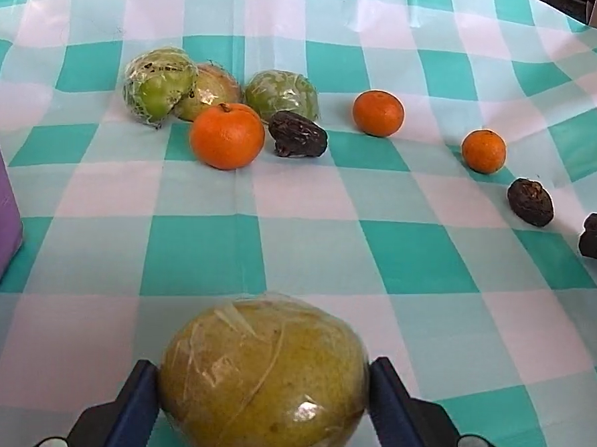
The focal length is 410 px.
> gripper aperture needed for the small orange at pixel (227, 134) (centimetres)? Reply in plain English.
From the image, the width of the small orange at pixel (227, 134) is estimated at 4.6 centimetres.
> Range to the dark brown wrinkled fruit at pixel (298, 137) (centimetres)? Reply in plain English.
The dark brown wrinkled fruit at pixel (298, 137) appears at a camera distance of 25.5 centimetres.
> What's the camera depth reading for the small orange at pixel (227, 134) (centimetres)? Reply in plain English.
The small orange at pixel (227, 134) lies at roughly 23.4 centimetres from the camera.
